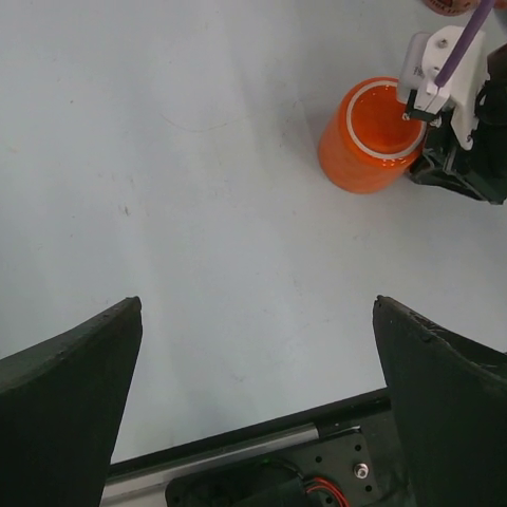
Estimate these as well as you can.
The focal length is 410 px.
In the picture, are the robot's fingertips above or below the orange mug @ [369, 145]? below
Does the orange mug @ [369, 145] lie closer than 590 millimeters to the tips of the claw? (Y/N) Y
